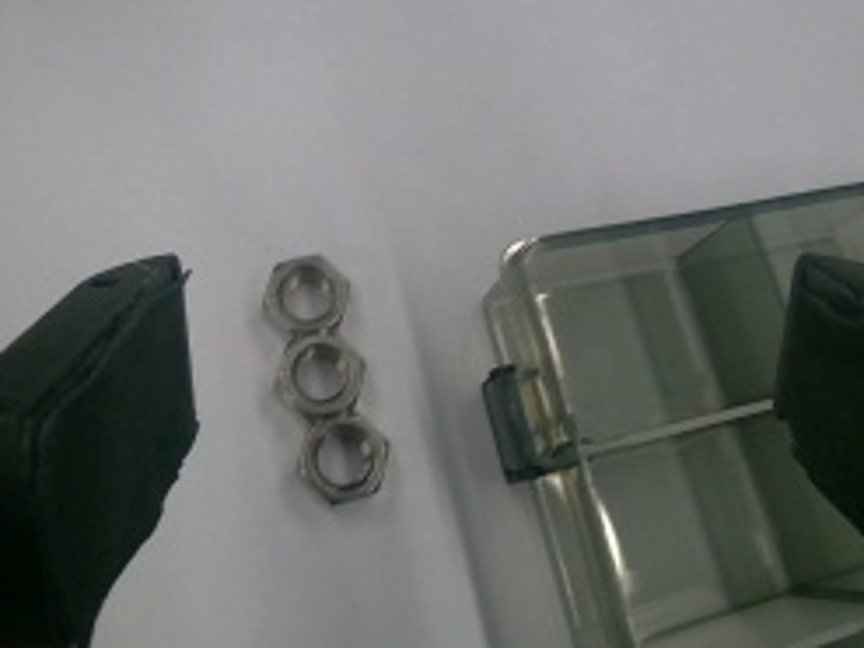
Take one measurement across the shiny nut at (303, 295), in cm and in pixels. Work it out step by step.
True size ≈ 2.0 cm
Endpoints: (267, 295), (348, 295)
Size in pixels = 348 − 267 = 81 px
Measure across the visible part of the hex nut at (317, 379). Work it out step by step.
True size ≈ 2.1 cm
Endpoints: (301, 414), (338, 339)
Size in pixels = √((338 − 301)² + (414 − 339)²) = 84 px
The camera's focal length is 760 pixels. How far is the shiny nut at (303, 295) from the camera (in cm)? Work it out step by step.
Distance from the camera = focal length × true size / size in pixels = 760 × 2.0 / 81 = 18.8 cm
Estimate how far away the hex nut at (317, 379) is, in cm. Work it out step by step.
Distance from the camera = focal length × true size / size in pixels = 760 × 2.1 / 84 = 19.0 cm
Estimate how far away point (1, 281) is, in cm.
19.1
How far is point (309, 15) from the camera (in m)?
0.234
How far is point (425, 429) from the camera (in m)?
0.198
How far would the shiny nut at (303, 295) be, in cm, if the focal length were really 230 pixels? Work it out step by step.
Distance from the camera = focal length × true size / size in pixels = 230 × 2.0 / 81 = 5.7 cm
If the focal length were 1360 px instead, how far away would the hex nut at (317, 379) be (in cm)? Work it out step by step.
Distance from the camera = focal length × true size / size in pixels = 1360 × 2.1 / 84 = 34.0 cm
